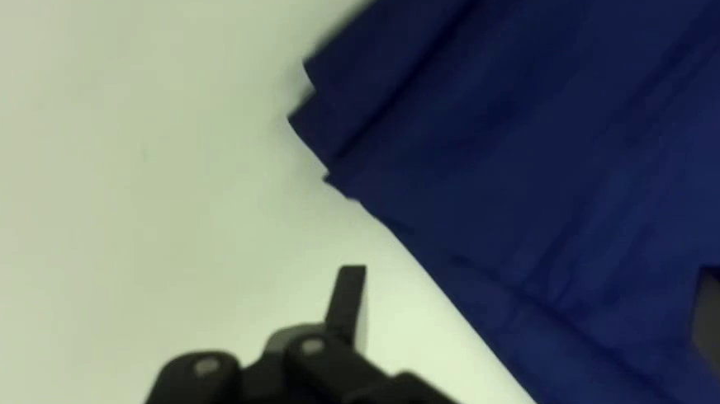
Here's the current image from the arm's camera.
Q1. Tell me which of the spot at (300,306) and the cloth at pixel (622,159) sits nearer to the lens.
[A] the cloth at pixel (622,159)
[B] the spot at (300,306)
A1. A

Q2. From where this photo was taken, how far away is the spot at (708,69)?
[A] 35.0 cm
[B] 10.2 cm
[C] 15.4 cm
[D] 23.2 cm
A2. D

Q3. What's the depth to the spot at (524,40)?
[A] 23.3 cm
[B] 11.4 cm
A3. A

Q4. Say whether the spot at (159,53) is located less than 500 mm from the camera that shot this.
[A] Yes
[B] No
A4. A

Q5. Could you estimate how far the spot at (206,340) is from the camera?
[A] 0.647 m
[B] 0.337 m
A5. B

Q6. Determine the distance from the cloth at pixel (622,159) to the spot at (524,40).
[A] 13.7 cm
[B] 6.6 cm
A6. B

